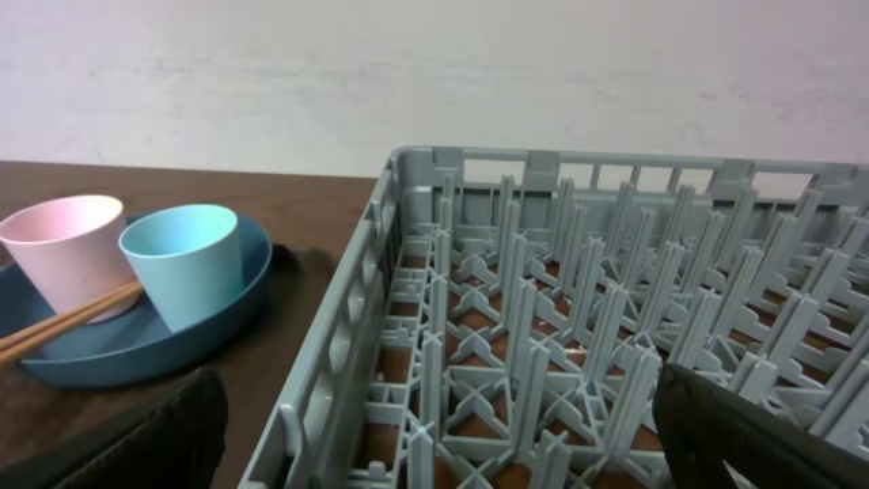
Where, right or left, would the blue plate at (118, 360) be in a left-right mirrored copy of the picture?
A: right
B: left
A
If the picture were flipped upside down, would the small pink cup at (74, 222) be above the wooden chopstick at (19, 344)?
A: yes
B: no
B
